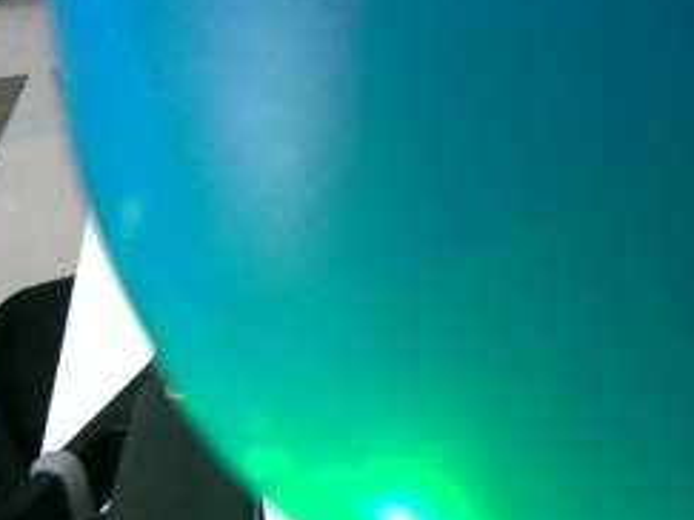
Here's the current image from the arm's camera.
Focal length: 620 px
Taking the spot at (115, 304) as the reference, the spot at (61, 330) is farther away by 126 millimeters.
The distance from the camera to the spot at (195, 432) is 77 millimeters.
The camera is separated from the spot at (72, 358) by 242 millimeters.
